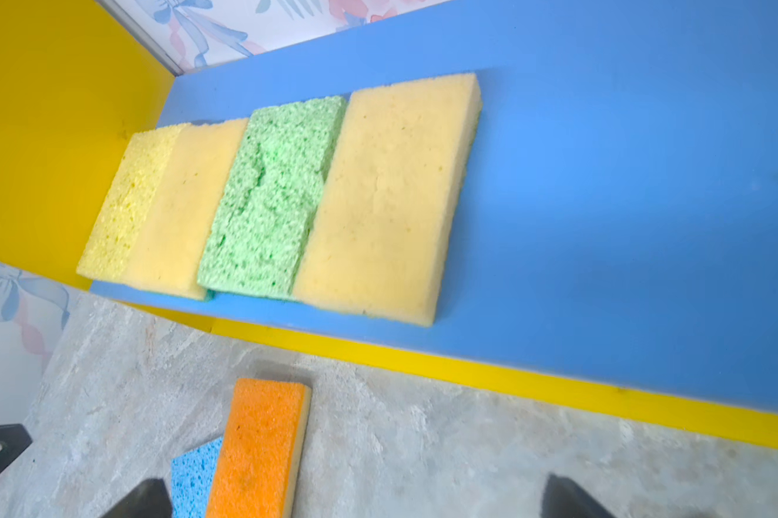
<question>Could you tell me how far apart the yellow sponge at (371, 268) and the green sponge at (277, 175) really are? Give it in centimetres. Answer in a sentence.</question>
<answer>The distance from the yellow sponge at (371, 268) to the green sponge at (277, 175) is 9.1 centimetres.</answer>
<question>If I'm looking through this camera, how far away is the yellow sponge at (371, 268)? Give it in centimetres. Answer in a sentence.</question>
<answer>In this image, the depth of the yellow sponge at (371, 268) is roughly 17.7 centimetres.</answer>
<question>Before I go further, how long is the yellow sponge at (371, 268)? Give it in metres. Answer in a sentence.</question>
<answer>The estimated length of the yellow sponge at (371, 268) is 0.115 metres.</answer>
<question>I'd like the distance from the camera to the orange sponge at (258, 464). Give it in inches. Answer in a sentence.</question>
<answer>The distance from the camera to the orange sponge at (258, 464) is 12.8 inches.</answer>
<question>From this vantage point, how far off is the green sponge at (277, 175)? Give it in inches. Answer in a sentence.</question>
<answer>Along the camera's viewing axis, the green sponge at (277, 175) is 9.1 inches out.</answer>
